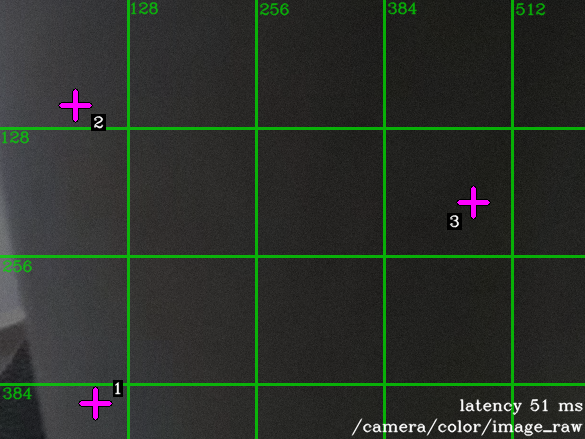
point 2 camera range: 5.0 centimetres
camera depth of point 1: 6.1 centimetres
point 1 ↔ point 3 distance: 3.4 centimetres
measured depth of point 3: 4.8 centimetres
